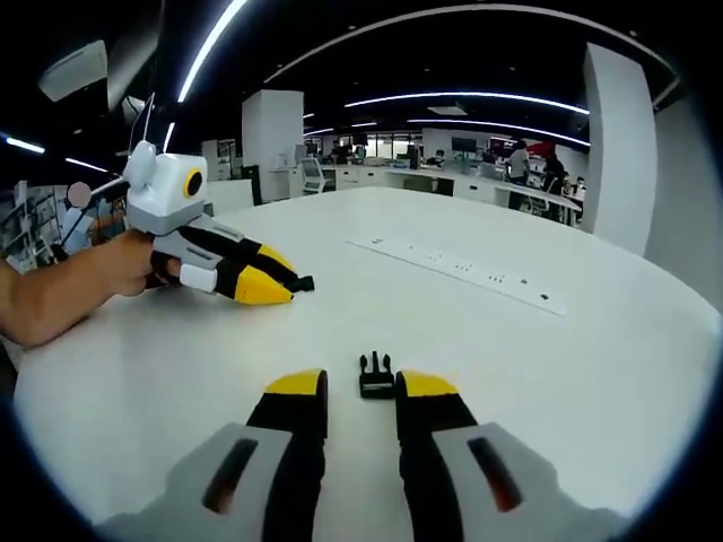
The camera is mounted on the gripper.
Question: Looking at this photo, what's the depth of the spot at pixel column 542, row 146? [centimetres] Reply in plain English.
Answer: Along the camera's viewing axis, the spot at pixel column 542, row 146 is 361.8 centimetres out.

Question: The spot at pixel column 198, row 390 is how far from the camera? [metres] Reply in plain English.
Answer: The camera is separated from the spot at pixel column 198, row 390 by 0.112 metres.

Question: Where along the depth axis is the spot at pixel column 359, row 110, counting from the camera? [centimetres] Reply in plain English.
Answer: The camera sees the spot at pixel column 359, row 110 at a depth of 462.0 centimetres.

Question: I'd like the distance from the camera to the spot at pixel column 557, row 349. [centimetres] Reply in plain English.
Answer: In camera coordinates, the spot at pixel column 557, row 349 has a depth of 13.3 centimetres.

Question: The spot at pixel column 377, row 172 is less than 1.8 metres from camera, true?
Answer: No.

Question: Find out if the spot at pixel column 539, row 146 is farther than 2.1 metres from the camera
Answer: Yes.

